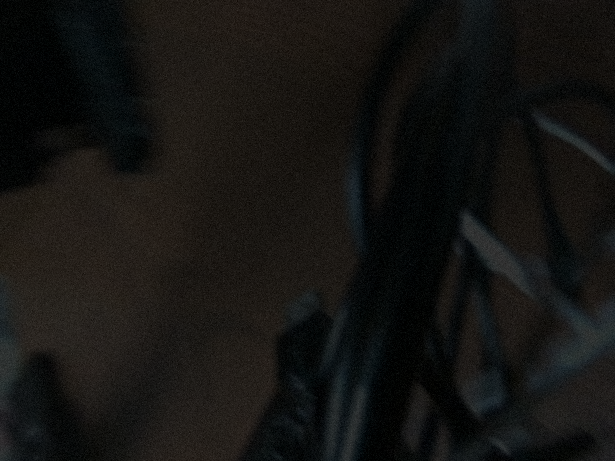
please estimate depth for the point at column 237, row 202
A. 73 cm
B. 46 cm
B.

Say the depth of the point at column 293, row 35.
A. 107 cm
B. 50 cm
B.

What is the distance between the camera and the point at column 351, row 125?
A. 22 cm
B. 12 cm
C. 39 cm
C.

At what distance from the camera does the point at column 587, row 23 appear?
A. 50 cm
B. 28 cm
B.

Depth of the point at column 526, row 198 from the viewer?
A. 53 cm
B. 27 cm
B.

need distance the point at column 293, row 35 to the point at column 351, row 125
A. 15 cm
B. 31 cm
A.

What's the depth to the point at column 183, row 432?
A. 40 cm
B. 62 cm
A.

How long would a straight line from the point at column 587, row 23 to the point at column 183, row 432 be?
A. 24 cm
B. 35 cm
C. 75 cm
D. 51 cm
B.

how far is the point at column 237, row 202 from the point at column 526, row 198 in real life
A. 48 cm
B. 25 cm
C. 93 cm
B.

